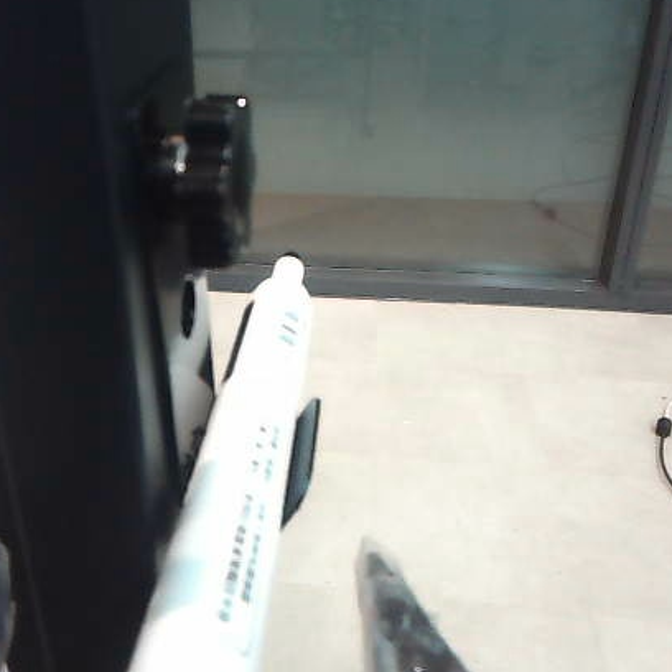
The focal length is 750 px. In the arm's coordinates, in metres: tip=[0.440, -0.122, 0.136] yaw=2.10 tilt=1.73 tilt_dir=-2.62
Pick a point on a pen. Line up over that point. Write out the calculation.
Pen: pixel (242, 494)
Spot straight below the gripper: (184, 567)
Gap right in the image ≈ 0.008 m
Gap up in the image ≈ 0.013 m
Image right, in the arm's axes = (cos(yaw), sin(yaw)) = (cos(2.10), sin(2.10)) = (-0.505, 0.863)
Image up, in the arm's axes = (-sin(yaw), cos(yaw)) = (-0.863, -0.505)
Move = gap right × image right + gap up × image up = 0.008 × (-0.505, 0.863) + 0.013 × (-0.863, -0.505) = (-0.015, 0.000) m
Goal = tip + move = (0.440, -0.122) + (-0.015, 0.000) = (0.425, -0.122) m
Distance to move = √((-0.015)² + 0.000²) = 0.015 m
Already lined up (within 0.02 m)? 0.015 < 0.02, so yes
